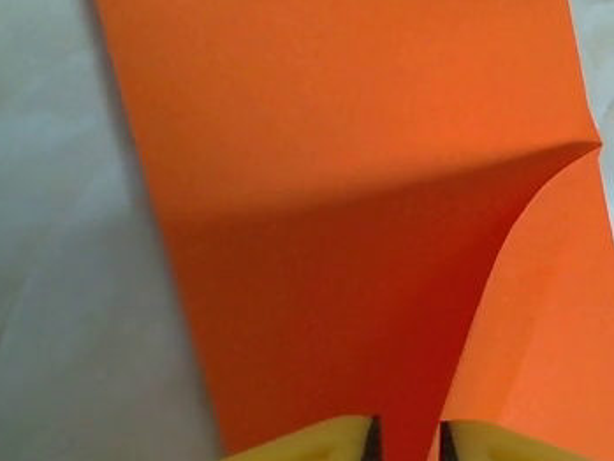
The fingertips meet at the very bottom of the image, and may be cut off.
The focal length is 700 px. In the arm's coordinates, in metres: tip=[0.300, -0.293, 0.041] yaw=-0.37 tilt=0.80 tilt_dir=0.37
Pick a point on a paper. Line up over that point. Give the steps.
Paper: pixel (329, 36)
Spot straight below the gripper: (319, 414)
Error right in the picture ≈ 0.000 m
Error up in the picture ≈ 0.063 m
Picture right, in the arm's axes = (cos(yaw), sin(yaw)) = (cos(-0.37), sin(-0.37)) = (0.932, -0.362)
Picture up, in the arm's axes = (-sin(yaw), cos(yaw)) = (0.362, 0.932)
Move = error right · picture right + error up · picture up = 0.000 · (0.932, -0.362) + 0.063 · (0.362, 0.932) = (0.023, 0.059) m
New position = tip + move = (0.300, -0.293) + (0.023, 0.059) = (0.323, -0.234) m
Length of the move = √(0.023² + 0.059²) = 0.063 m
Lined up before the move (within 0.02 m)? 0.063 ≥ 0.02, so no
